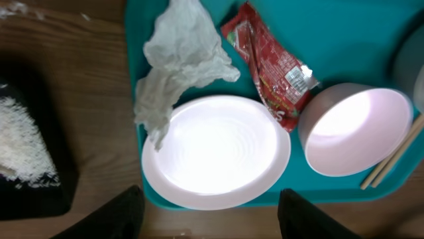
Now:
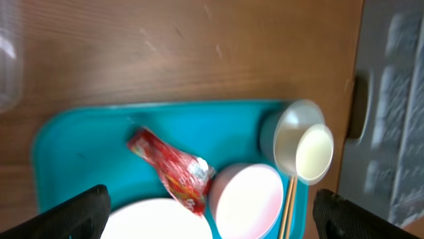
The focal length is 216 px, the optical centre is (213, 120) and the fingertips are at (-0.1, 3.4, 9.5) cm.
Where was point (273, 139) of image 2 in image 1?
[422, 60]
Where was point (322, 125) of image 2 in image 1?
out of view
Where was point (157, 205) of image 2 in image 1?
[239, 105]
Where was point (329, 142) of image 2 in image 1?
out of view
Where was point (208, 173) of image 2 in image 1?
[310, 87]
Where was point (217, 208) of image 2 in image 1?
[312, 131]
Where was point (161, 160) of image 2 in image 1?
[259, 58]
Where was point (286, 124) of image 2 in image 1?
out of view
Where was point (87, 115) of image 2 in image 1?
out of view
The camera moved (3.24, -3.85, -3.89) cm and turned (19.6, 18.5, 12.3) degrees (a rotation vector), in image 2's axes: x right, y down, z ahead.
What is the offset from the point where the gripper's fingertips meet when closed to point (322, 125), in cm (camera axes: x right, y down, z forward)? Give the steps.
Match in image 1: out of view, so can't triangulate
Estimated depth ≈ 29.7 cm
Right of the camera ≈ 15.2 cm
Down from the camera ≈ 0.7 cm
From the fingertips = (right, down, depth) - fingertips = (15.2, 0.7, 29.7) - (-0.1, 3.4, 9.5) = (15.3, -2.7, 20.2) cm
Between the fingers? no
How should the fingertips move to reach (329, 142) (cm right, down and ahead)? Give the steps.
Match in image 1: out of view, so can't triangulate
Estimated depth ≈ 30.1 cm
Right of the camera ≈ 16.4 cm
Down from the camera ≈ 3.1 cm
From the fingertips = (right, down, depth) - fingertips = (16.4, 3.1, 30.1) - (-0.1, 3.4, 9.5) = (16.5, -0.3, 20.6) cm
Between the fingers? no
